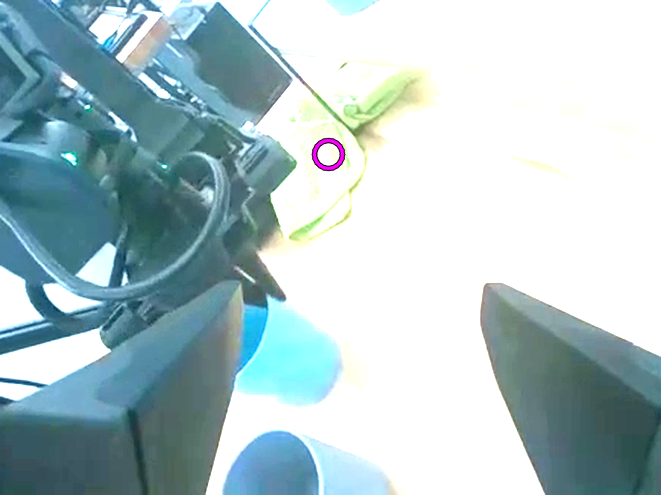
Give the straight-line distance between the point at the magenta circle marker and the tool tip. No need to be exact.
44 centimetres

